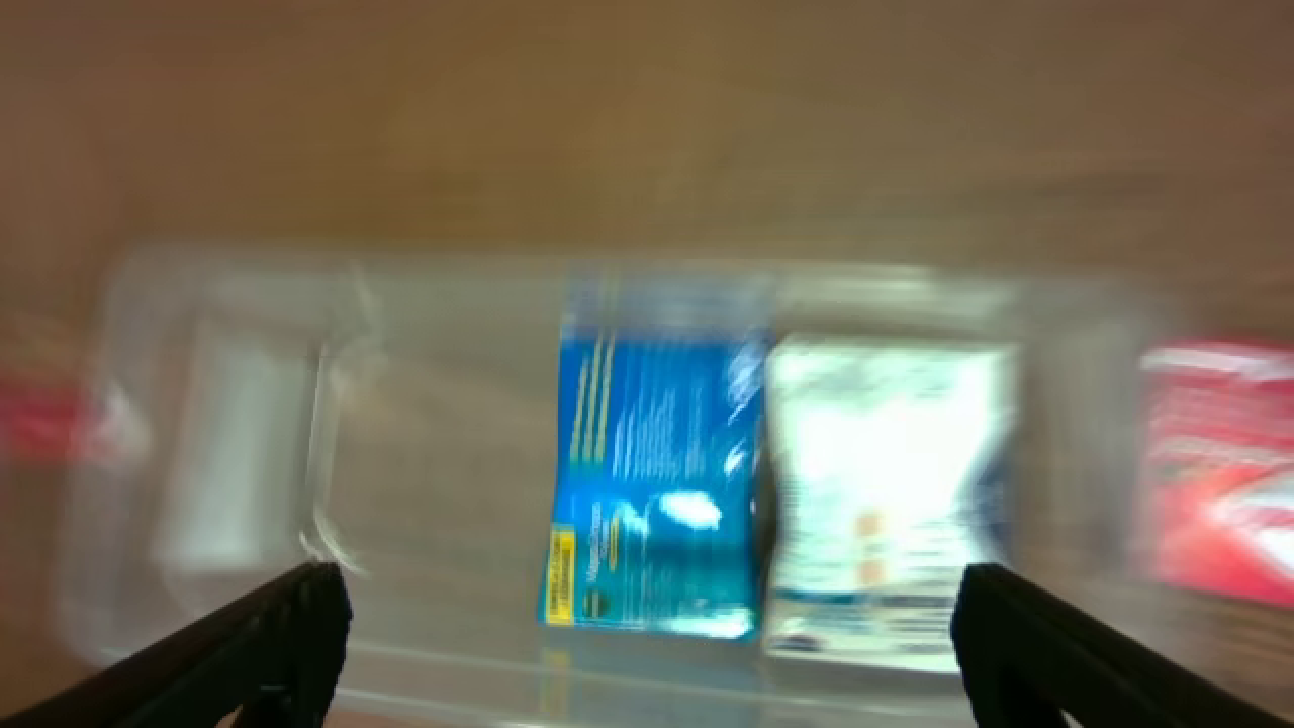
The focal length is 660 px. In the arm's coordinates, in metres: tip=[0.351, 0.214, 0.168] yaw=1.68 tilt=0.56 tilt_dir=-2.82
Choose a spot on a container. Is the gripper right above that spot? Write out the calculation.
Container: at (330, 383)
Spot straight below the gripper: (692, 508)
Error right in the image ~ -0.165 m
Error up in the image ~ 0.046 m
Image right, in the arm's axes = (cos(yaw), sin(yaw)) = (cos(1.68), sin(1.68)) = (-0.109, 0.994)
Image up, in the arm's axes = (-sin(yaw), cos(yaw)) = (-0.994, -0.109)
Move = error right * image right + error up * image up = -0.165 * (-0.109, 0.994) + 0.046 * (-0.994, -0.109) = (-0.028, -0.169) m
Target = tip + move = (0.351, 0.214) + (-0.028, -0.169) = (0.323, 0.045) m
Distance to move = sqrt((-0.028)**2 + (-0.169)**2) = 0.171 m
Lined up (within 0.02 m)? 0.171 >= 0.02, so no
